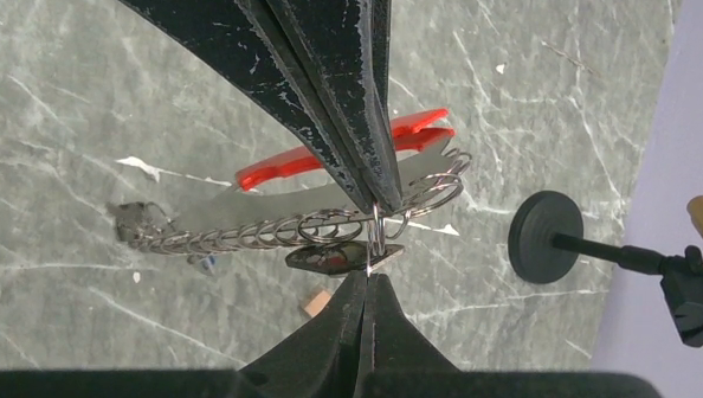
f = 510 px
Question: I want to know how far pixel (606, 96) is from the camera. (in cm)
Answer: 61.2

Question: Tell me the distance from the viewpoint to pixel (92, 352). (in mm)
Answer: 398

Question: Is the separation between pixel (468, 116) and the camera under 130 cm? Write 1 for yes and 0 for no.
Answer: 1

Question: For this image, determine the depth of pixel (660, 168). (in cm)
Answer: 63.9

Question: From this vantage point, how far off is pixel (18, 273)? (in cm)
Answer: 37.2

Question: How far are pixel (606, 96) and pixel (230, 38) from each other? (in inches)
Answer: 24.5

